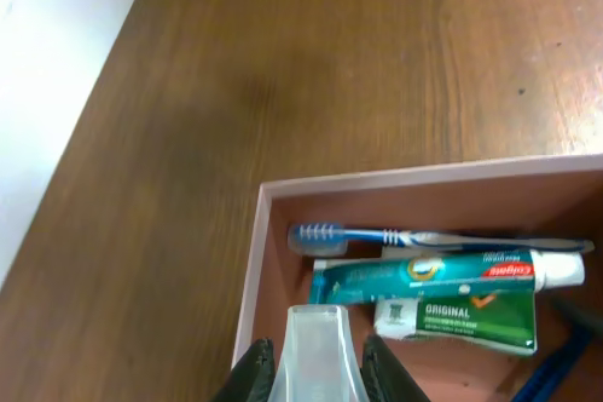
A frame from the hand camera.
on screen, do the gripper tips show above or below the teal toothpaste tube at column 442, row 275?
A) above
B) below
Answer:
B) below
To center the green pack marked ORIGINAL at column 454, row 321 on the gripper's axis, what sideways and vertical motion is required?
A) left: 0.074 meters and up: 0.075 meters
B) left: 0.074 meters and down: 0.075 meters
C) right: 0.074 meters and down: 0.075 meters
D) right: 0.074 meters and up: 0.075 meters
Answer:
C) right: 0.074 meters and down: 0.075 meters
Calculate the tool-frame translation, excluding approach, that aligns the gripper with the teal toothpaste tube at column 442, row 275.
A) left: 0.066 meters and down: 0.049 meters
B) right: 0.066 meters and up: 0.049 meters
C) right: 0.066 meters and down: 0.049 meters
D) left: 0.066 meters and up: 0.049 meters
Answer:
C) right: 0.066 meters and down: 0.049 meters
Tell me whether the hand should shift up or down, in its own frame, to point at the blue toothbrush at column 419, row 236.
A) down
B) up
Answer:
A) down
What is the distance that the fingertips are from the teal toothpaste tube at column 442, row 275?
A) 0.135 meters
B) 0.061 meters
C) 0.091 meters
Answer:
A) 0.135 meters
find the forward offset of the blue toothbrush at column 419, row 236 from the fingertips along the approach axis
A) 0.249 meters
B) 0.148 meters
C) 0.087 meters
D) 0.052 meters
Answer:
B) 0.148 meters
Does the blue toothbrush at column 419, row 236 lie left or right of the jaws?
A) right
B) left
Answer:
A) right
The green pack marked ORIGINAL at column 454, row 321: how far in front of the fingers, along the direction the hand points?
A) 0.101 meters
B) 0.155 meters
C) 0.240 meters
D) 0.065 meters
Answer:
A) 0.101 meters
